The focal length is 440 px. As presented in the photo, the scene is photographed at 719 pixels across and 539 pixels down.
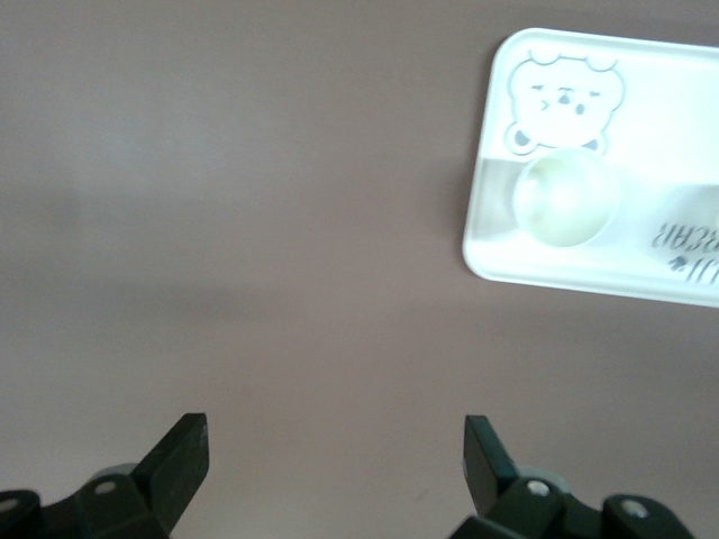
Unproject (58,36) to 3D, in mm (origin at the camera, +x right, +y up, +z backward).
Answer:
(-277, 216, -393)

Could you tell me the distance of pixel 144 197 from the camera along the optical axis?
0.42m

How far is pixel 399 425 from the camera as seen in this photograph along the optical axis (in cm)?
46.0

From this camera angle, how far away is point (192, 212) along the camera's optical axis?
422 mm

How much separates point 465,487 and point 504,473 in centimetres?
40.8

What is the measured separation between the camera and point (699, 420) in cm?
44.5

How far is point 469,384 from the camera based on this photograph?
447 millimetres

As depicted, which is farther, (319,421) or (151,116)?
(319,421)

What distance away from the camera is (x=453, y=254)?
420 millimetres

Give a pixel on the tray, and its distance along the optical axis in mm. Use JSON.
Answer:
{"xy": [674, 112], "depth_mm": 383}

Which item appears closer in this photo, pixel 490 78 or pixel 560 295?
pixel 490 78

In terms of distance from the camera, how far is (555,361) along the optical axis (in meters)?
0.44

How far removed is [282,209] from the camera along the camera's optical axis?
0.42 m

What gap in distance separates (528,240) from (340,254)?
17.8cm

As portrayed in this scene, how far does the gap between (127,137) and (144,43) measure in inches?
3.38

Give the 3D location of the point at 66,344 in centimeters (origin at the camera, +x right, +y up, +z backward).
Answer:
(-31.3, -7.4, -45.7)

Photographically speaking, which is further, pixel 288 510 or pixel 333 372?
pixel 288 510

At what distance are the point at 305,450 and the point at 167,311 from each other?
207mm
